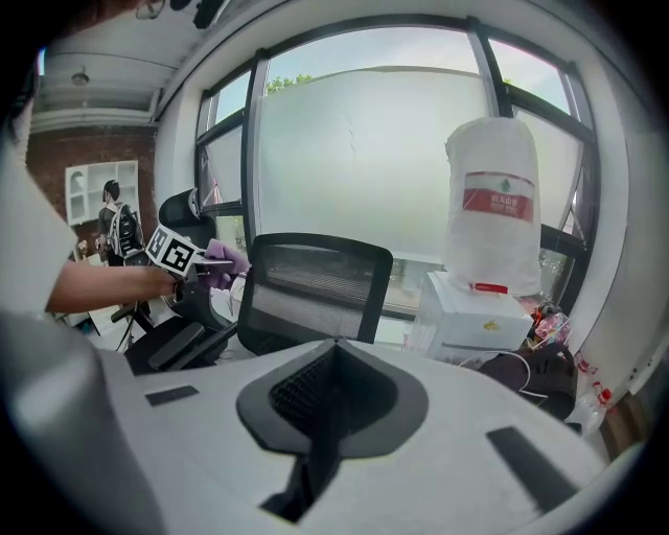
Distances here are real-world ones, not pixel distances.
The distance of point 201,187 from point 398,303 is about 235.1 cm.
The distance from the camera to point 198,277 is 31.4 cm.
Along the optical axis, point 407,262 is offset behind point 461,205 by 68.5 cm.
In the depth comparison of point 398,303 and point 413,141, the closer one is point 413,141.
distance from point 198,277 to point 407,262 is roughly 111.1 cm
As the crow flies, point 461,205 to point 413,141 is 65.3 cm.
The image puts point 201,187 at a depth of 137.3 cm.
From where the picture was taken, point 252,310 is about 51.7 cm away.
